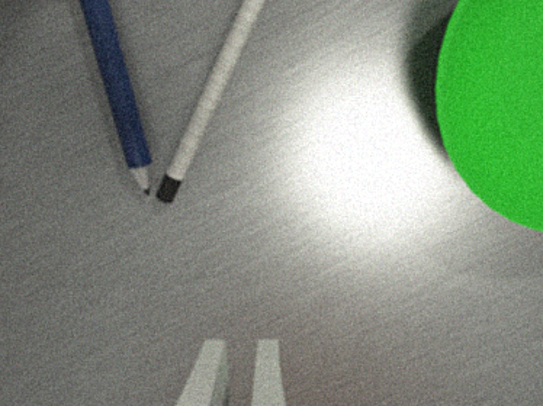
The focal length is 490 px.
[request] With the marker @ (x=108, y=51) as zero, what's the depth of point (x=138, y=289)?
[reply] 1.9 inches
[request] Estimate the distance between the camera and the pen @ (x=222, y=67).
[reply] 8.1 inches
[request] Point (x=99, y=348) vs point (x=44, y=18): how much deeper into the scene is the first?
[reply] 2.1 inches
[request] What is the Euclidean distance between the marker @ (x=108, y=51) and point (x=429, y=74)?
[reply] 5.4 inches
[request] Need the closer of point (x=119, y=380) and point (x=381, y=132) to the camera.
[reply] point (x=381, y=132)
